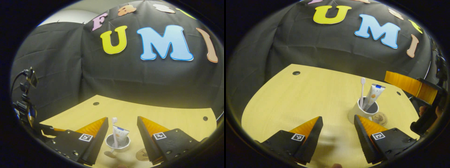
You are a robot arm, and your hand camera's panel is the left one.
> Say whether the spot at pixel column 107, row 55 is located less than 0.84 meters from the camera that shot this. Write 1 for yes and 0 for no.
1
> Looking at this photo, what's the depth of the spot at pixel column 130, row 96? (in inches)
23.1 inches
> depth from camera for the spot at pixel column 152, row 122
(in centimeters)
10.0 centimeters
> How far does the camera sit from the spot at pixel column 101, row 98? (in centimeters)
68.3 centimeters
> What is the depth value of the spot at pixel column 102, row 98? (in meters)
0.696 meters
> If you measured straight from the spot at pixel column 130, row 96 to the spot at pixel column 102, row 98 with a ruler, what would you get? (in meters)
0.265 meters
